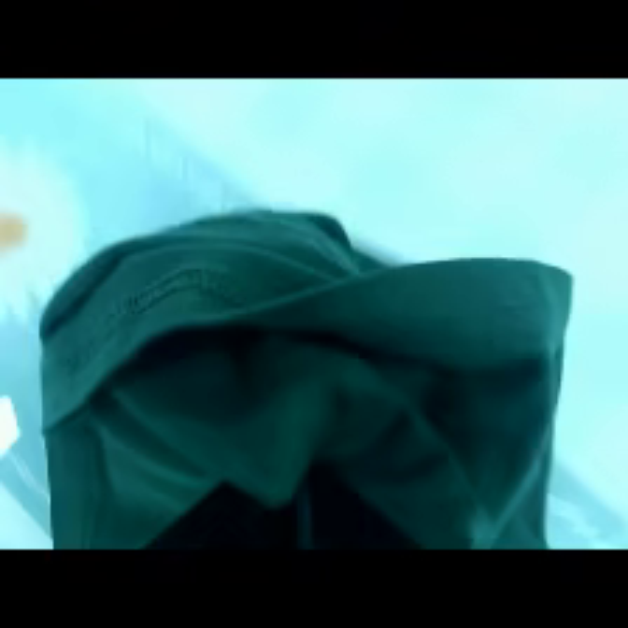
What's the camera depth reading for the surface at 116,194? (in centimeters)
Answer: 40.7
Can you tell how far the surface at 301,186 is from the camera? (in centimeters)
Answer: 37.3
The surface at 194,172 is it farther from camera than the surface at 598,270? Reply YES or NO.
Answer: YES.
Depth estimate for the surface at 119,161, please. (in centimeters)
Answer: 40.5
